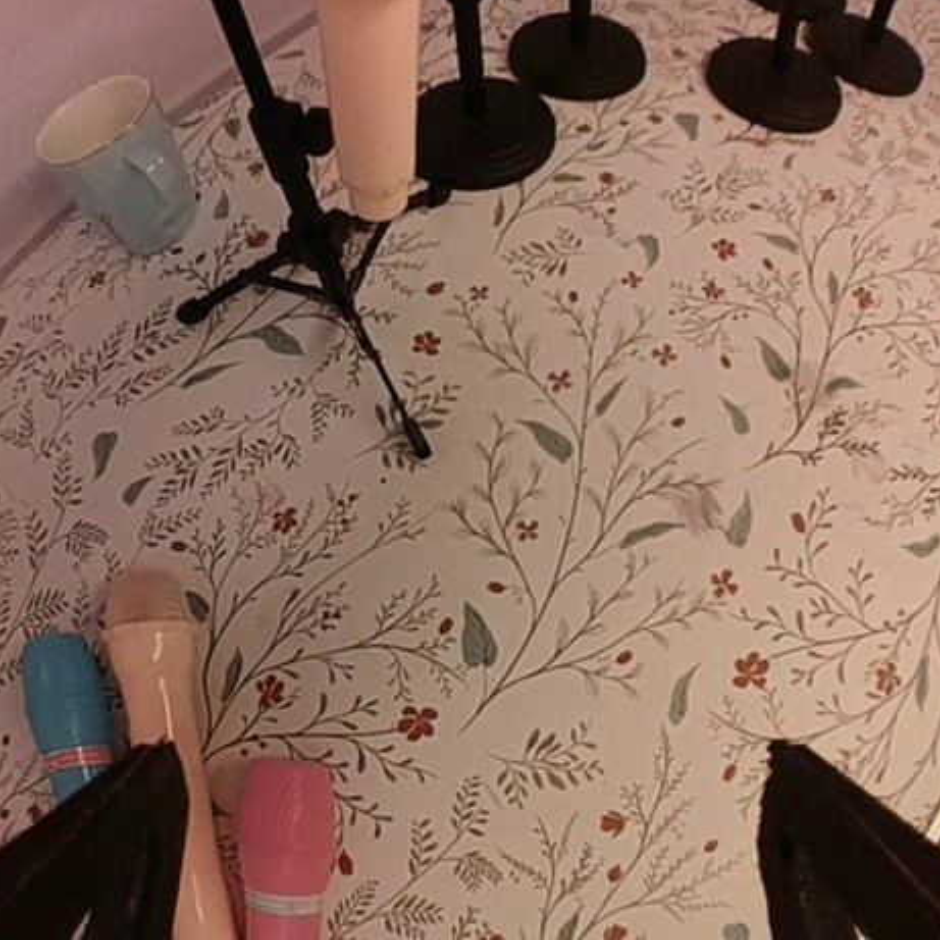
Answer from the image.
(1) If someone behind the camera can't find the blue microphone located at (x=68, y=710), should I say check to the right or left of the pink microphone located at (x=290, y=837)? Answer in JSON.
Solution: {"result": "left"}
(2) Suppose a hand presses on the camera-view right side of the pink microphone located at (x=290, y=837) and shoves it sideways; will the pink microphone located at (x=290, y=837) go toward the gripper or away from the gripper? Answer in JSON.
Solution: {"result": "away from the gripper"}
